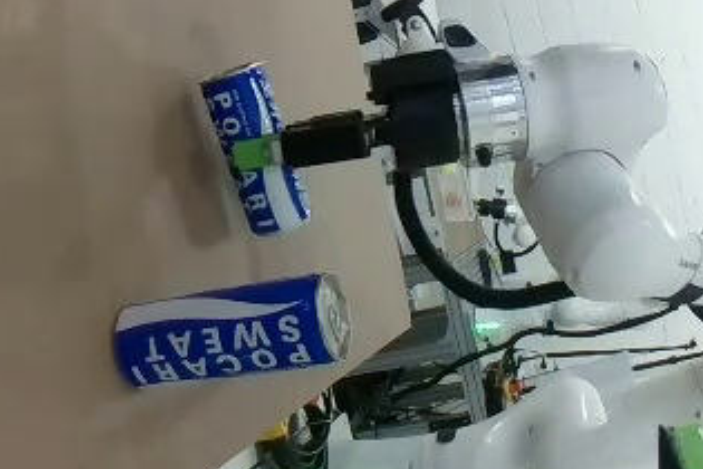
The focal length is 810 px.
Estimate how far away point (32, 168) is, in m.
0.405
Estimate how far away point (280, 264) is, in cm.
74.5
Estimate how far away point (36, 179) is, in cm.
40.5
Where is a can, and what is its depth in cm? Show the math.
Position in the image: (266, 327)
Edges: (225, 289), (237, 375)
Apparent span = sqrt((237 - 225)^2 + (375 - 289)^2) = 87 px
True span: about 4.9 cm
Depth = focal length * true span / apparent span = 810 * 4.9 / 87 = 45.6 cm
